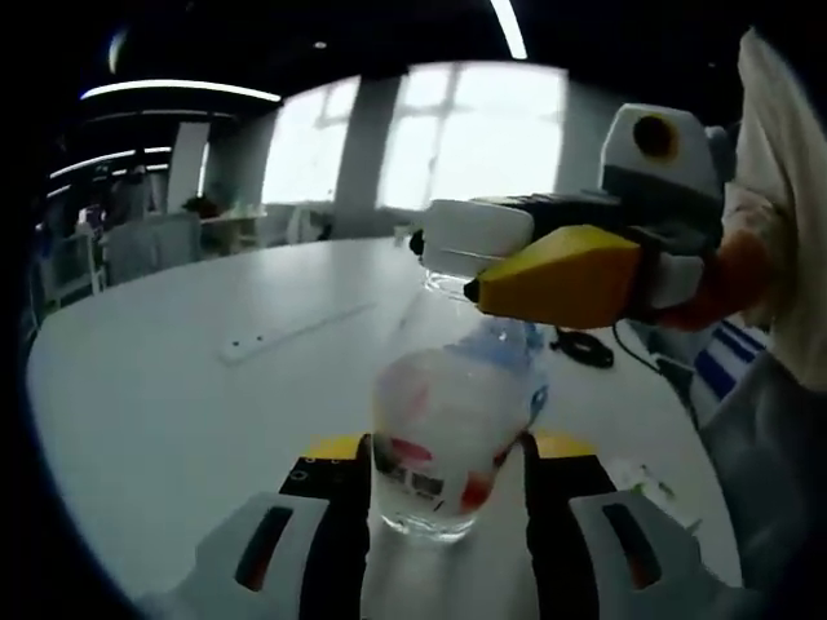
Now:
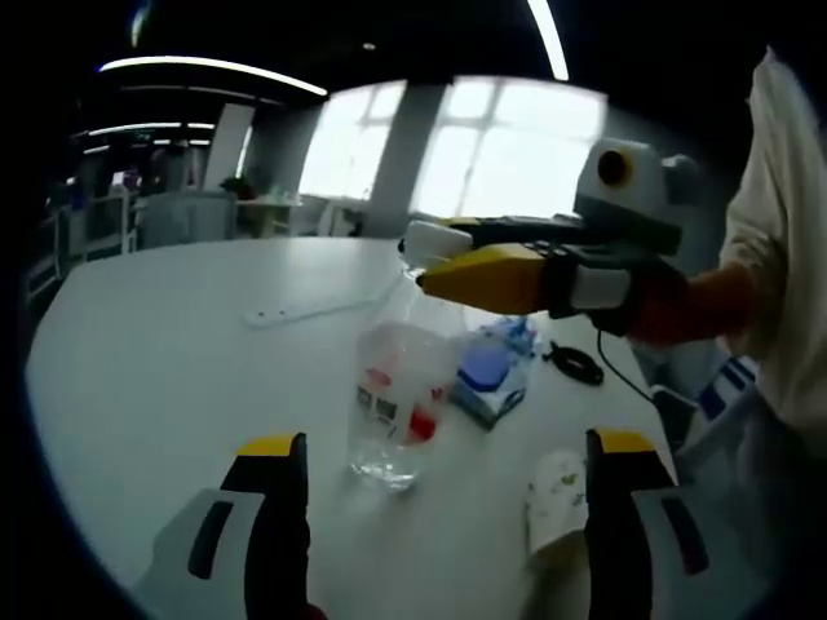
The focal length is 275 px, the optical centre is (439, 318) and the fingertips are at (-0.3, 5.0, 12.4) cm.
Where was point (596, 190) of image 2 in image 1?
[636, 162]
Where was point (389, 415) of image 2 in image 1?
[433, 491]
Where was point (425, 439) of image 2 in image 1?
[480, 504]
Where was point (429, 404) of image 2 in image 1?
[488, 471]
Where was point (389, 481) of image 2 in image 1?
[437, 531]
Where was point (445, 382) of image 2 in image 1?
[507, 439]
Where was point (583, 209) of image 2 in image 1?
[616, 184]
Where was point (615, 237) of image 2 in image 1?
[665, 215]
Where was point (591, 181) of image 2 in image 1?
[627, 152]
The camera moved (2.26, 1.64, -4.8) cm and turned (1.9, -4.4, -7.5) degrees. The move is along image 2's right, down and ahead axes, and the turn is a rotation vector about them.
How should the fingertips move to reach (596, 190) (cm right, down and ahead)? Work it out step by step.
Same point in image 1: (636, 162)
Lens distortion: too large to triangulate
Estimated depth ≈ 14.4 cm
Right of the camera ≈ 10.2 cm
Down from the camera ≈ -8.4 cm
From the fingertips = (right, down, depth) - fingertips = (10.2, -8.4, 14.4) - (-0.3, 5.0, 12.4) = (10.5, -13.4, 2.0) cm
Would the fingertips close on that exact spot? no
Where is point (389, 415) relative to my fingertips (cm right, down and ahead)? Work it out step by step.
Same point in image 1: (433, 491)
Lens distortion: too large to triangulate
Estimated depth ≈ 13.3 cm
Right of the camera ≈ -2.6 cm
Down from the camera ≈ 4.9 cm
From the fingertips = (right, down, depth) - fingertips = (-2.6, 4.9, 13.3) - (-0.3, 5.0, 12.4) = (-2.3, -0.1, 0.9) cm
Would the fingertips close on that exact spot? maybe
